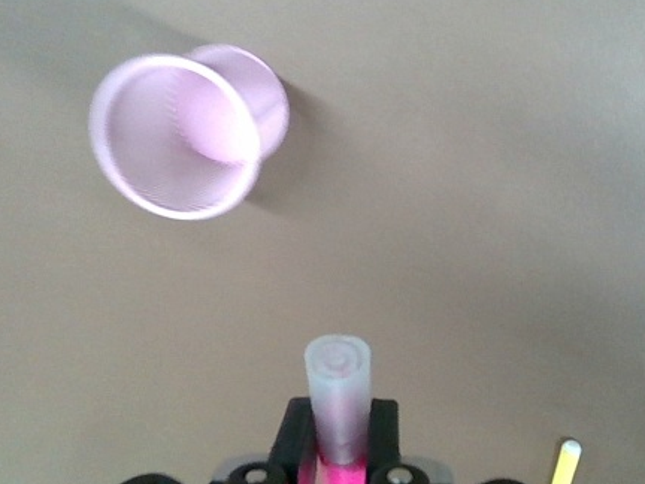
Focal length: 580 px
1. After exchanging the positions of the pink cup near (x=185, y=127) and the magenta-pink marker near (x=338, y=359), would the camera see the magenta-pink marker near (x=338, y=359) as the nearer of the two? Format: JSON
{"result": "no"}
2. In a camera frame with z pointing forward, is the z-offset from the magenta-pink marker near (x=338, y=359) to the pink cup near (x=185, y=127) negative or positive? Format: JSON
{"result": "positive"}
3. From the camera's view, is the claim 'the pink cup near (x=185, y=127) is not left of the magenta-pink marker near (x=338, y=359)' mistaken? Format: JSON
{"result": "yes"}
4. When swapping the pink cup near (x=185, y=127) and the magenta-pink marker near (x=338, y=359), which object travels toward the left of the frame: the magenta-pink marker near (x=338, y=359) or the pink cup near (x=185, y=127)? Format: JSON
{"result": "the magenta-pink marker"}
